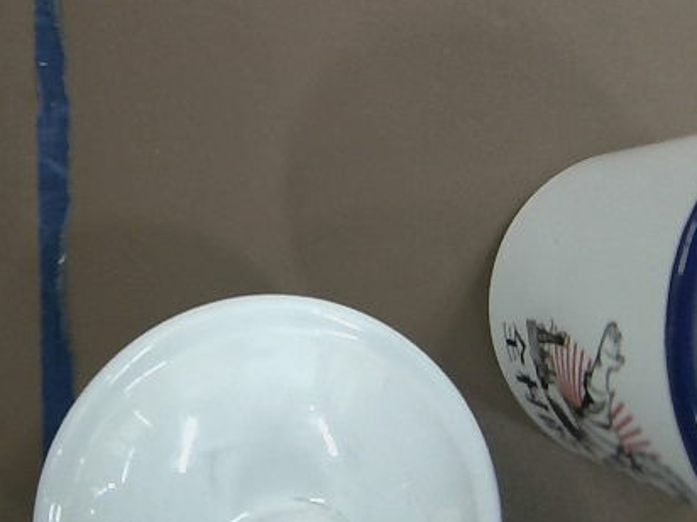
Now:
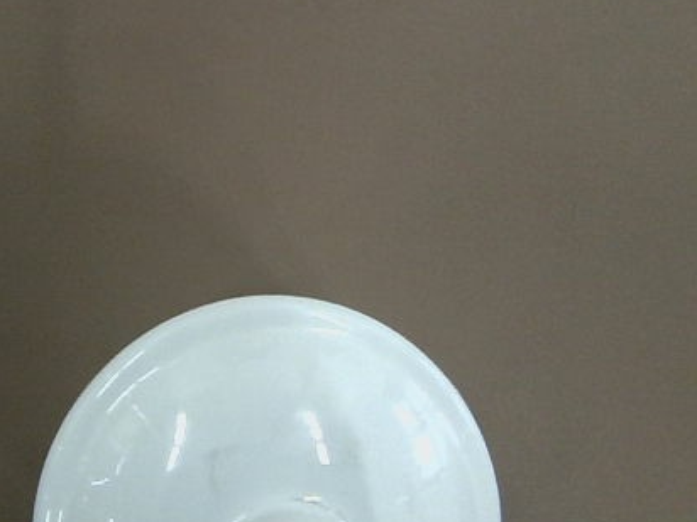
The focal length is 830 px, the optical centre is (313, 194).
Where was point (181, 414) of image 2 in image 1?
moved
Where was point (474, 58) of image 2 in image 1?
out of view
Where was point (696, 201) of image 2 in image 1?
out of view
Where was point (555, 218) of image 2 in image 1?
out of view
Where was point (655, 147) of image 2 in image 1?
out of view
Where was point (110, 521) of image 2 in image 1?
moved
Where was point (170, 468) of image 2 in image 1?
moved
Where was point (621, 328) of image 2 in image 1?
out of view
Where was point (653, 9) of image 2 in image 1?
out of view
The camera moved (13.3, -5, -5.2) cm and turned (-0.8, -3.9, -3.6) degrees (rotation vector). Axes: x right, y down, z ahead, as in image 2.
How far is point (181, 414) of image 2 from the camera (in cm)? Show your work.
Match in image 1: it moved, so can't triangulate
Depth by eye ≈ 18.6 cm
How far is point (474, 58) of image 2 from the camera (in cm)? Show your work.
Match in image 1: out of view, so can't triangulate
Depth by eye ≈ 30.2 cm
